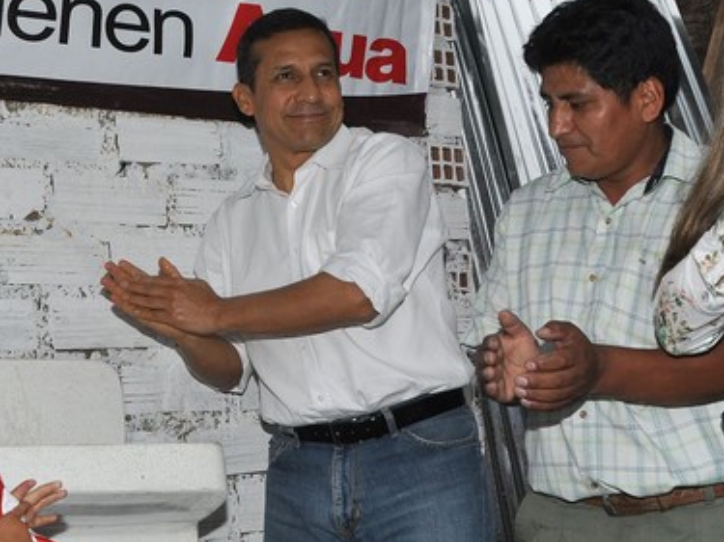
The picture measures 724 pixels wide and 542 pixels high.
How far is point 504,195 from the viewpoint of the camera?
4012mm

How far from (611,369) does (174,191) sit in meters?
1.44

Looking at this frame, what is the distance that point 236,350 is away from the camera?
3.03m

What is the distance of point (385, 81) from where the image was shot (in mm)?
3764

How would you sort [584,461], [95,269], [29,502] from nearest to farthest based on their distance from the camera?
[29,502], [584,461], [95,269]

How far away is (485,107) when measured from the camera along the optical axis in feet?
13.4

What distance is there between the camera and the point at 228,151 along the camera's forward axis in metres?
3.51

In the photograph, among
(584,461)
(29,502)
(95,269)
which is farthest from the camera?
(95,269)

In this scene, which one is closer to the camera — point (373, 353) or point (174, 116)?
point (373, 353)

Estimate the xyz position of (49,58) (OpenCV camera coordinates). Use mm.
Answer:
(-779, -531, 3195)

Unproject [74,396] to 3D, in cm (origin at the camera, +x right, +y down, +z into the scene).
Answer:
(-68, 30, 305)

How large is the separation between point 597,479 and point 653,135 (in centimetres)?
73

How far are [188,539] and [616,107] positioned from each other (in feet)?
4.00

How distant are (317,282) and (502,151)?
1554 mm

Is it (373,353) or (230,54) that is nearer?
(373,353)

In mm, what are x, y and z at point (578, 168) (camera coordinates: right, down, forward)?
(442, -212, 2763)

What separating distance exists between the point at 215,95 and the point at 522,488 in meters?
1.42

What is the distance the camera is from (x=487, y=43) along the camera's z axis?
13.5 ft

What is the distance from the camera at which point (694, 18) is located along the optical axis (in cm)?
552

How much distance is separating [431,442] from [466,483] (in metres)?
0.11

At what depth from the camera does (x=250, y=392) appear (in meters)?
3.48

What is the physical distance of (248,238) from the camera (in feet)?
10.0
